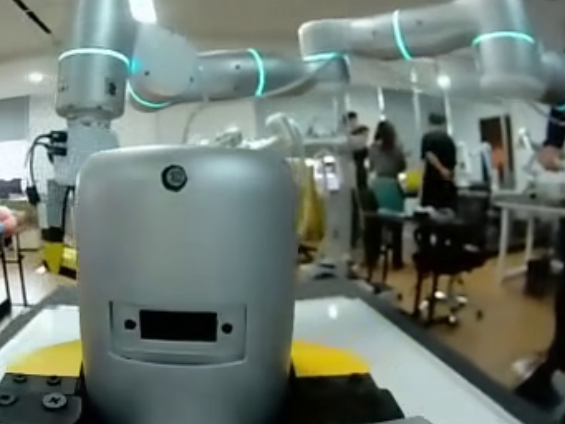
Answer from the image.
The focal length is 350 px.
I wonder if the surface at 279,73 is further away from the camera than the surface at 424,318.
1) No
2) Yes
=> 1
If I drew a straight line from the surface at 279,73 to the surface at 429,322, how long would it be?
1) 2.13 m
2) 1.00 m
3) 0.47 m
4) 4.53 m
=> 1
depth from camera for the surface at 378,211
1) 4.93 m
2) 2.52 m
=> 2
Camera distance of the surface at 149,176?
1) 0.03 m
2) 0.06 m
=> 2
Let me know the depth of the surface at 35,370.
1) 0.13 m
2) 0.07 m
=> 2
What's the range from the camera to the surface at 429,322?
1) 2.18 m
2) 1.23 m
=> 1
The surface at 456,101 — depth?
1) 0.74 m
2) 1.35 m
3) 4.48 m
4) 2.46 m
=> 3
